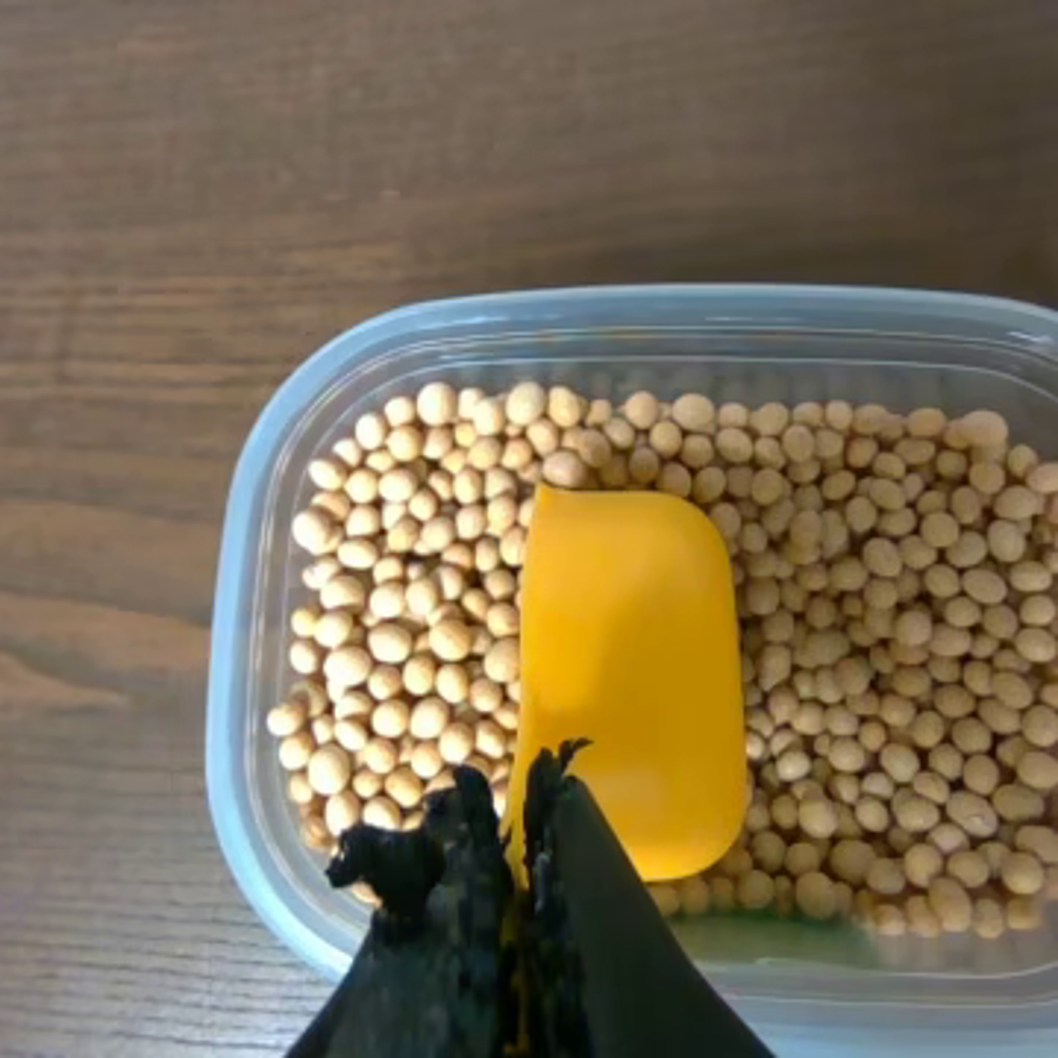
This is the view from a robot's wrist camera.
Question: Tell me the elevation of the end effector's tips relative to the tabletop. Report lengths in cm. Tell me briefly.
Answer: The fingertips are 12.7 centimetres off the tabletop.

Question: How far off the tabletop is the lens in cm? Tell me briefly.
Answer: The camera is 22.6 centimetres above the tabletop.

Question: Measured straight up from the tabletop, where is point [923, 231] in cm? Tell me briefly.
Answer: Point [923, 231] is 0.0 centimetres above the tabletop.

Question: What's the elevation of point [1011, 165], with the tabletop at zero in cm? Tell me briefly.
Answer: Point [1011, 165] is 0.0 centimetres above the tabletop.

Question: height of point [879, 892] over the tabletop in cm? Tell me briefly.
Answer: Measured up from the tabletop, point [879, 892] is at 4.7 centimetres.

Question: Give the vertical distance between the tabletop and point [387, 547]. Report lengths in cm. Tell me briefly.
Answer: Measured up from the tabletop, point [387, 547] is at 5.8 centimetres.

